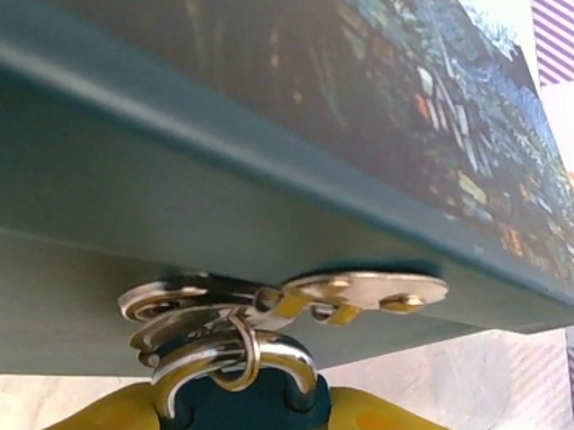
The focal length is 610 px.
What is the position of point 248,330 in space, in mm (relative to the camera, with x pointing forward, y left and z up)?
(77, 5, -14)

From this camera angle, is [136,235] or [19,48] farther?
[136,235]

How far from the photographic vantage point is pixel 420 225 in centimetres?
6.3

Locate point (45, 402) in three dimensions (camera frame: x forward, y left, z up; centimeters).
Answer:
(13.6, 5.5, -4.3)

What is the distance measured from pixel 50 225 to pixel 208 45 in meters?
0.019

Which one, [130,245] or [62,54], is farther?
[130,245]

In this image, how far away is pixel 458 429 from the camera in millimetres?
345

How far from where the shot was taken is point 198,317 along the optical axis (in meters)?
0.078

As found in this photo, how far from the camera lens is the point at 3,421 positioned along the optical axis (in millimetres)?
128

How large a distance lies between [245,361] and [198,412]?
11 millimetres

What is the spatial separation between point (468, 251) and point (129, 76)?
0.047m

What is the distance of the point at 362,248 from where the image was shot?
0.062 meters

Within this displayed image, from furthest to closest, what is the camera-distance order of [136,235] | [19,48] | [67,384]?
[67,384] > [136,235] > [19,48]

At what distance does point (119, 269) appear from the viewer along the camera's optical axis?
6.9cm

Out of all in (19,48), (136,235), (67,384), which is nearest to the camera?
(19,48)

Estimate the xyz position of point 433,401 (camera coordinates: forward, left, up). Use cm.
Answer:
(31.9, -7.4, -9.5)

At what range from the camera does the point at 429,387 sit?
1.031 ft

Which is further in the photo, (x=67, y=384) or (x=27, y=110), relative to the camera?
(x=67, y=384)

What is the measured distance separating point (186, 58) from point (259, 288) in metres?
0.039

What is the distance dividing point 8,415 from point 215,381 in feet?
0.230

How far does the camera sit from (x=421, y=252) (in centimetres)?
6.6

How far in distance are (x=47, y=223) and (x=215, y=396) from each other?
0.147ft

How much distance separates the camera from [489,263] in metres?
0.076
